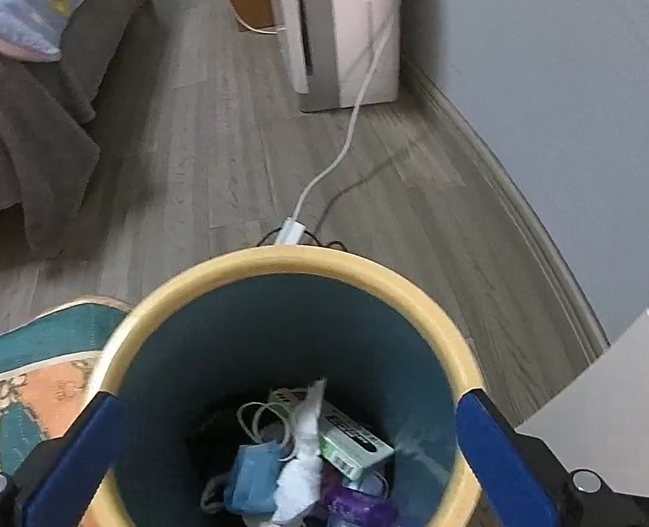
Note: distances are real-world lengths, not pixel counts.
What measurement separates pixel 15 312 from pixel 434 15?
982 millimetres

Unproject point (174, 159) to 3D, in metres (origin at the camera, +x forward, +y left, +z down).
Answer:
(0.824, 0.315, -0.224)

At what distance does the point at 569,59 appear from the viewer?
394 mm

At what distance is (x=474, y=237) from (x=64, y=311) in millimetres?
588

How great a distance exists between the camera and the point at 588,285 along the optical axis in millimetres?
468

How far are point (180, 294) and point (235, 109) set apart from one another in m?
0.761

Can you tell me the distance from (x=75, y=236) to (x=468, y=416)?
0.805 m

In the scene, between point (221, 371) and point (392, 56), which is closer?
point (221, 371)

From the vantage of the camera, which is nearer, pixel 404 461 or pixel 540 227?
pixel 404 461

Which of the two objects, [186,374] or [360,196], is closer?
[186,374]

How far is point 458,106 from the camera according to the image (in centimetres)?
73.4

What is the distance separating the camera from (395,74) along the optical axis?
84.7 centimetres

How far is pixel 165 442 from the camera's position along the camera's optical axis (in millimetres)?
310

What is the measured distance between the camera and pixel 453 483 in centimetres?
20.6

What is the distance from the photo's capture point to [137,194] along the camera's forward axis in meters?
0.766

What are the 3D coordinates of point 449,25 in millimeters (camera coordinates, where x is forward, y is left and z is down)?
(659, -240, -443)

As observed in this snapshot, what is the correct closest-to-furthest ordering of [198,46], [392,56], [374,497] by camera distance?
[374,497] < [392,56] < [198,46]

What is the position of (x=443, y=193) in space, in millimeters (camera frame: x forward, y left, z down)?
(712, -212, -125)

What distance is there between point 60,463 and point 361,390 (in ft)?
1.175

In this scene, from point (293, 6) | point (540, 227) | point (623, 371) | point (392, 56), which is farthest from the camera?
point (392, 56)

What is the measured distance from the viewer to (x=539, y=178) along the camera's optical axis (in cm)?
53.8

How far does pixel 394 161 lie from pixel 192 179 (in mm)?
394

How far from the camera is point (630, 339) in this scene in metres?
0.216
